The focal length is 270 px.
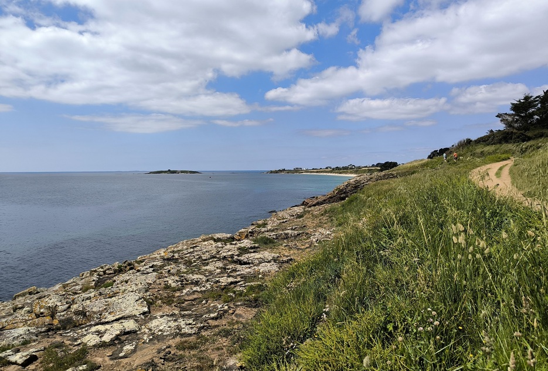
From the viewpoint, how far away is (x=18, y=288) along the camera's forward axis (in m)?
18.0

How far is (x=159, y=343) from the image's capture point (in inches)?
285

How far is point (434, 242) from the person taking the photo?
16.5ft

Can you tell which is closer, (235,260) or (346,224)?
(346,224)

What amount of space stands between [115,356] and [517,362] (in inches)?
317

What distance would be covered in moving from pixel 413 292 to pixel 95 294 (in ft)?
42.6

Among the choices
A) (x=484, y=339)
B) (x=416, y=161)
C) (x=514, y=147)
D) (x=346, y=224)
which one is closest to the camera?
(x=484, y=339)

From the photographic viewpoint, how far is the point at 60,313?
10398 millimetres

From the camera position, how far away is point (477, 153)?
37062 millimetres

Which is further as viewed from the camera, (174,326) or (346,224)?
(346,224)

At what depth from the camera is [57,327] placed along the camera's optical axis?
30.6 ft

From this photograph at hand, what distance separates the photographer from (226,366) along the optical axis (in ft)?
18.2

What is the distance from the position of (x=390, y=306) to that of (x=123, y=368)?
614 centimetres

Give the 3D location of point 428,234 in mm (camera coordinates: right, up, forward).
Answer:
(3032, -963, 5387)

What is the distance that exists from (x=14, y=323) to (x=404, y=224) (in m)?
14.0

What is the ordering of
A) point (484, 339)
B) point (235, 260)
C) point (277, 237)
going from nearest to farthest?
1. point (484, 339)
2. point (235, 260)
3. point (277, 237)

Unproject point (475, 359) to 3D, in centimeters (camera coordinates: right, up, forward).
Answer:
(213, -184, 289)

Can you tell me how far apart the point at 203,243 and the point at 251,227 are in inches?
241

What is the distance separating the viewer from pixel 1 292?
56.3ft

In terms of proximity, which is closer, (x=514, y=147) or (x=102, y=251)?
(x=102, y=251)

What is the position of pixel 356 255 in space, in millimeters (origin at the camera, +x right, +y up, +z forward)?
(2118, -1795, 7020)

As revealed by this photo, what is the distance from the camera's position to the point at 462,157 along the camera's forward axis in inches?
1323

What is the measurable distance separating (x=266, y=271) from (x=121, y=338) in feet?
19.7
